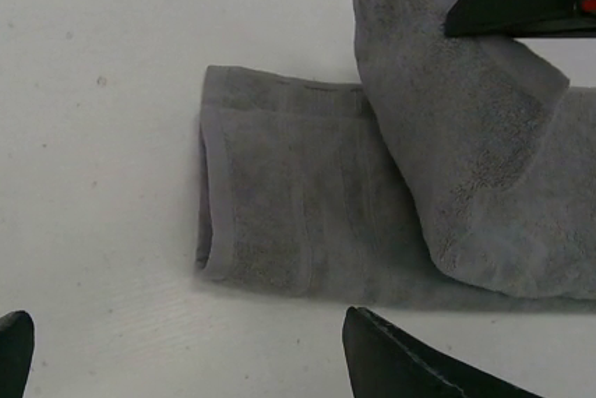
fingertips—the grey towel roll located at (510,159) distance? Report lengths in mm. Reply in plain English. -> It measures 218 mm.
